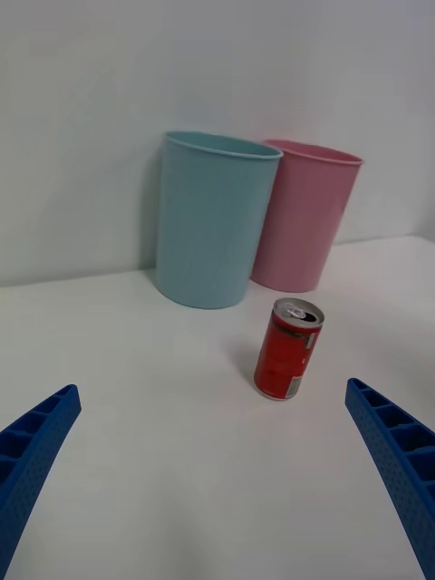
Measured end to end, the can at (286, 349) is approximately 0.112 m.
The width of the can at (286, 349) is 0.048 m.
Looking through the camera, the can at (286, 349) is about 0.356 m away.
